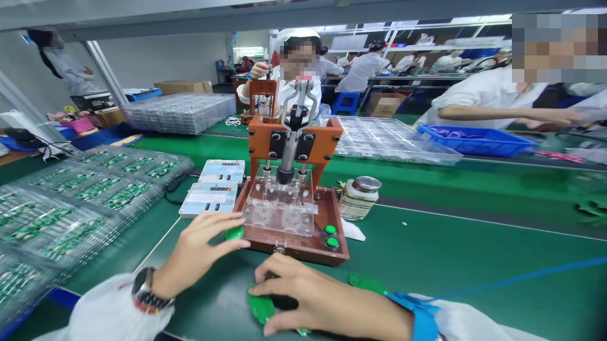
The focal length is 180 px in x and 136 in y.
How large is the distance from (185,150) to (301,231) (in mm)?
805

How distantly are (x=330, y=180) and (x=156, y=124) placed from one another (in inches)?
32.54

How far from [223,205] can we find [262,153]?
0.202m

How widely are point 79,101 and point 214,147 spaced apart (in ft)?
2.366

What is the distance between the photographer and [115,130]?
654 millimetres

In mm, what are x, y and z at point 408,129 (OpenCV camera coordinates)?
(465, -255, 1011)

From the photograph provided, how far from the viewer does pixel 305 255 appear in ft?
1.079

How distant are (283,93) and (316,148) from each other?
998 mm

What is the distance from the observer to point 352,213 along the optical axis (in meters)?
0.423

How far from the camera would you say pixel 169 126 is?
66.6cm

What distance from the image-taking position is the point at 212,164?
46.9cm

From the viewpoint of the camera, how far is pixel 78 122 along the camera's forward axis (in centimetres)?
53.0

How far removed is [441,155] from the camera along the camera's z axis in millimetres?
716

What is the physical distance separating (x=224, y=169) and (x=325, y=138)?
0.325 meters

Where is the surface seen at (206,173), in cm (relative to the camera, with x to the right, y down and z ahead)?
(-26.2, 1.2, 43.8)

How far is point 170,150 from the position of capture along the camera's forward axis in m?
0.775

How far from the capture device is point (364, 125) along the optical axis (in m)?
1.017

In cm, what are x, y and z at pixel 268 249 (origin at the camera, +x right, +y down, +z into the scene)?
(-5.5, 16.9, 29.2)
